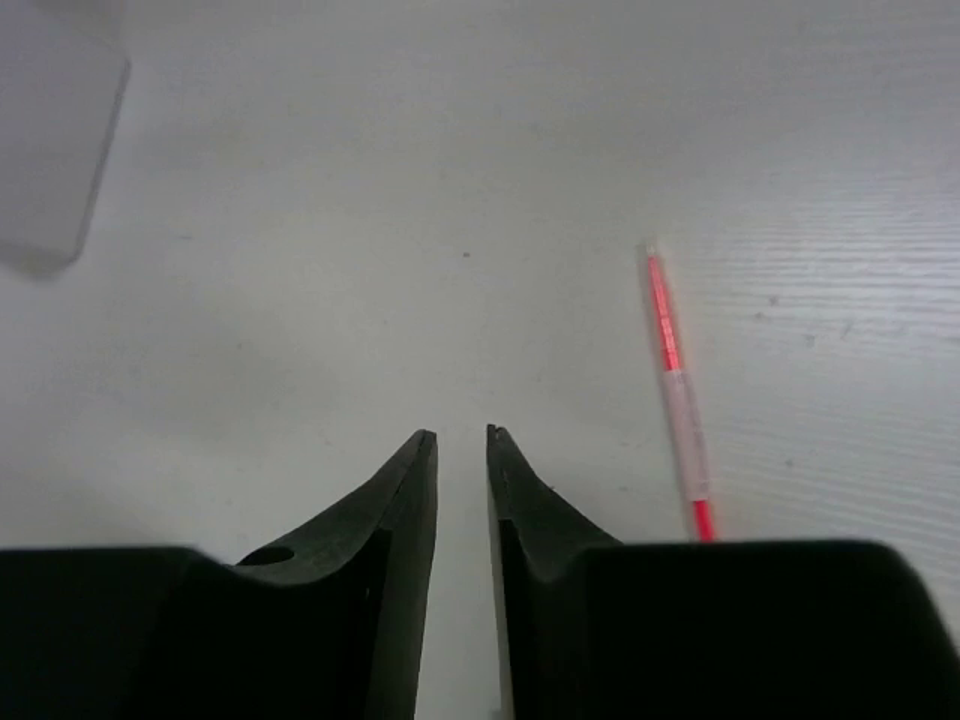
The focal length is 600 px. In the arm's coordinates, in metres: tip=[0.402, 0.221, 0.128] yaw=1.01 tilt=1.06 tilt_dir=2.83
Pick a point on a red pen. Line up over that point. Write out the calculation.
Red pen: at (678, 393)
Spot straight below the gripper: (574, 441)
Gap right in the image ≈ 0.042 m
Gap up in the image ≈ 0.018 m
Image right, in the arm's axes = (cos(yaw), sin(yaw)) = (cos(1.01), sin(1.01)) = (0.532, 0.847)
Image up, in the arm's axes = (-sin(yaw), cos(yaw)) = (-0.847, 0.532)
Move = gap right · image right + gap up · image up = 0.042 · (0.532, 0.847) + 0.018 · (-0.847, 0.532) = (0.007, 0.045) m
Target = tip + move = (0.402, 0.221) + (0.007, 0.045) = (0.409, 0.266) m
Distance to move = √(0.007² + 0.045²) = 0.046 m
Lined up before moving (within 0.02 m)? 0.046 ≥ 0.02, so no
